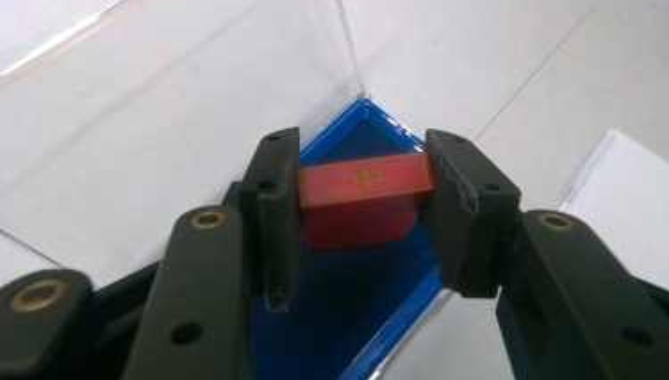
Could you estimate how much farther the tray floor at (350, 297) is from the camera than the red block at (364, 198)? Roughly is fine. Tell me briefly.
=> 5 centimeters, approximately.
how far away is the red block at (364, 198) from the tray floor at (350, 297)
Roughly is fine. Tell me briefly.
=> ~6 centimeters
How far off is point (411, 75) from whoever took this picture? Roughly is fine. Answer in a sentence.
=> That's 21 centimeters.
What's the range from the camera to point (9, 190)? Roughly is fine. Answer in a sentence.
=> Point (9, 190) sits about 18 centimeters away.
